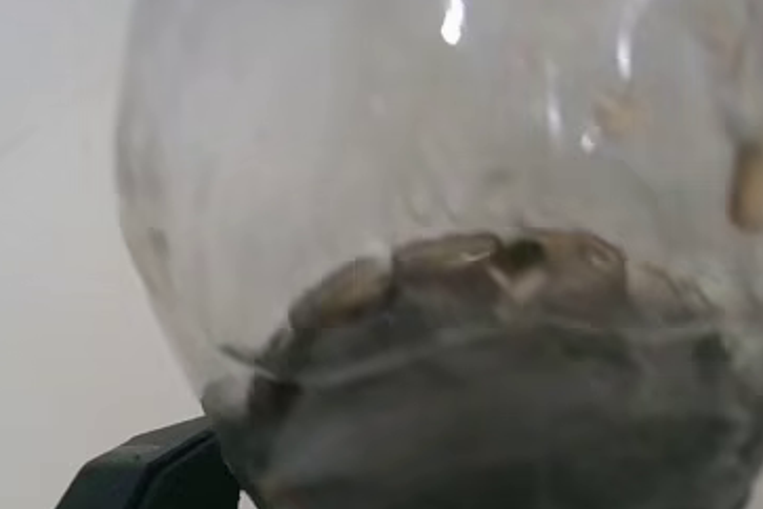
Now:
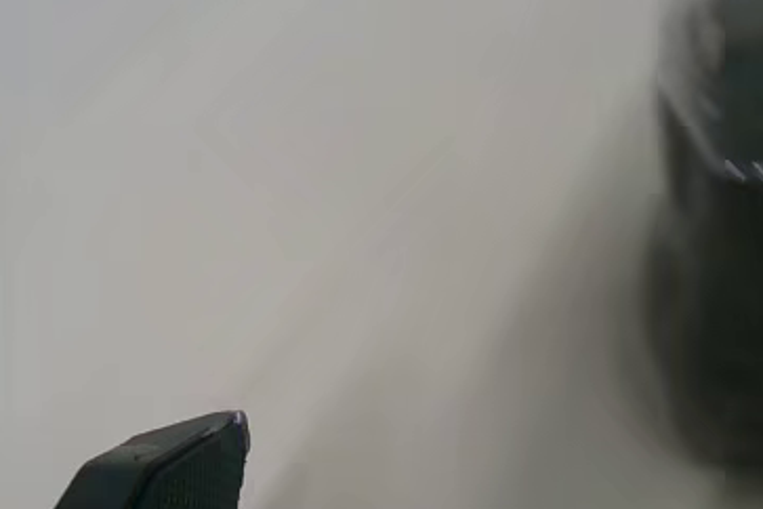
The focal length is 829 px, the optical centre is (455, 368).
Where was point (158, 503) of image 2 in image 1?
on the gripper
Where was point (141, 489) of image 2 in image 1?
on the gripper
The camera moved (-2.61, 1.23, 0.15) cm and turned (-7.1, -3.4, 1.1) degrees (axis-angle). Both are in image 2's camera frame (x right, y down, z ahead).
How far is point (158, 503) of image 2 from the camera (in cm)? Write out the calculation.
In image 1: it moves with the camera, so can't triangulate
Estimated depth: about 7.5 cm
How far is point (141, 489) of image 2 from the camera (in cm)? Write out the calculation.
In image 1: it moves with the camera, so can't triangulate
Estimated depth: about 7.3 cm
